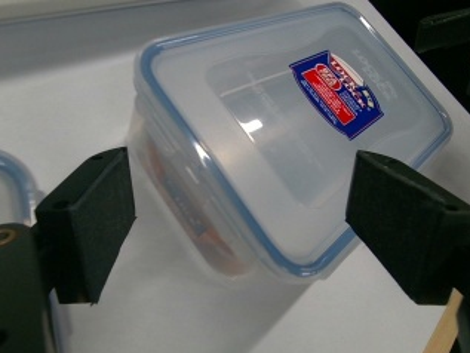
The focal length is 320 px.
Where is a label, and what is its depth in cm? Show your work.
Position in the image: (337, 92)
Opposite edges: (310, 57), (366, 128)
Size in the image = sqrt((366 - 310)^2 + (128 - 57)^2) = 90 px
Real size ≈ 5.1 cm
Distance from the camera = focal length * real size / size in the image = 320 * 5.1 / 90 = 18.1 cm
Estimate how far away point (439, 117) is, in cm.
21.8
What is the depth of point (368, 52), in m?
0.215
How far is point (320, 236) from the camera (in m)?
0.134
